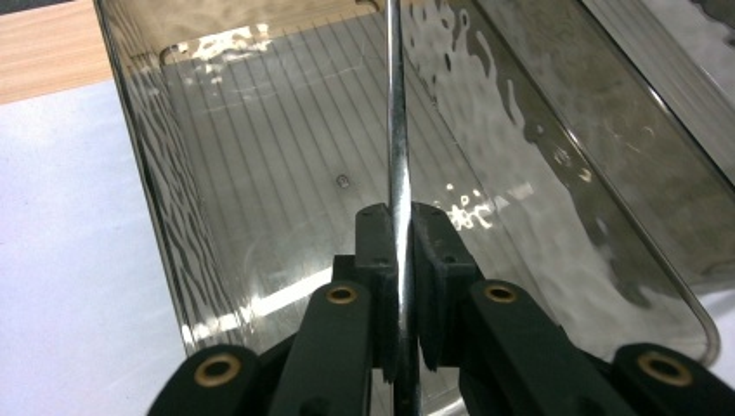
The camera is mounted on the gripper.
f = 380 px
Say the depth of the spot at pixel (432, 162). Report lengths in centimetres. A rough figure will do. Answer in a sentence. The camera is separated from the spot at pixel (432, 162) by 22 cm.
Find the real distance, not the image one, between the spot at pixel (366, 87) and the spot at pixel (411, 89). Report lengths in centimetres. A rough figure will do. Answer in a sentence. The direct distance between the spot at pixel (366, 87) and the spot at pixel (411, 89) works out to 3 cm.
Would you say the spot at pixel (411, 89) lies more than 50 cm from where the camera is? no
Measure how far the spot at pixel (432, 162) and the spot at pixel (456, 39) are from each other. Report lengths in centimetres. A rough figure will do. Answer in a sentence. The actual distance between the spot at pixel (432, 162) and the spot at pixel (456, 39) is close to 7 cm.
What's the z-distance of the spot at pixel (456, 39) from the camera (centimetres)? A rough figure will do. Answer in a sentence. In camera coordinates, the spot at pixel (456, 39) has a depth of 19 cm.
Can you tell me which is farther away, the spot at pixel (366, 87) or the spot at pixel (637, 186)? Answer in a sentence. Of the pair the spot at pixel (366, 87) and the spot at pixel (637, 186), the one farther out is the spot at pixel (366, 87).
